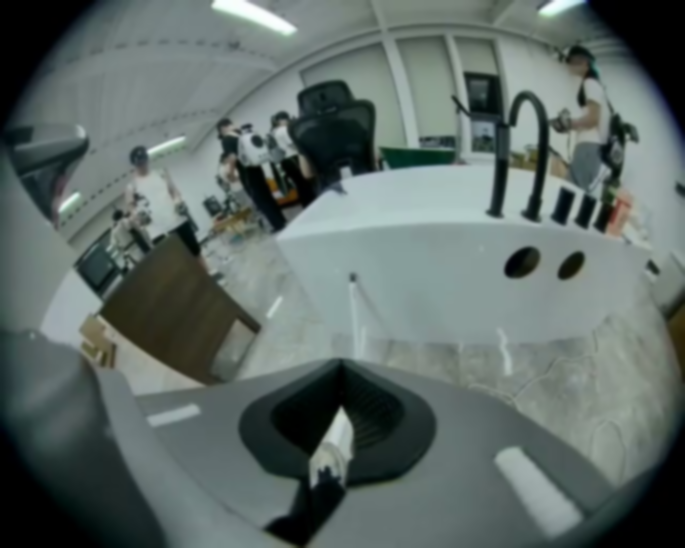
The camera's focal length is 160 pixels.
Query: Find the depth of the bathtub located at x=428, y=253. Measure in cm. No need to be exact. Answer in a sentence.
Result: It's about 35 cm away.
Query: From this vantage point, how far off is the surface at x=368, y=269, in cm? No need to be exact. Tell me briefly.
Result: Estimated at 44 cm.
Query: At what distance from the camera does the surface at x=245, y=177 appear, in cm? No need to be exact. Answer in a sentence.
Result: It's 163 cm away.
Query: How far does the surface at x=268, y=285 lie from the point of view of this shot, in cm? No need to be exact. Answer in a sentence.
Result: The camera is 130 cm from the surface at x=268, y=285.
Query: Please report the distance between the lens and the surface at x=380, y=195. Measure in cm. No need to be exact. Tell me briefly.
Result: Looks like 80 cm.
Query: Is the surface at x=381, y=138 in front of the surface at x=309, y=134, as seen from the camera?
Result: no
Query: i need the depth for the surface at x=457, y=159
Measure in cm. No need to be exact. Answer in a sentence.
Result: The depth is 129 cm.
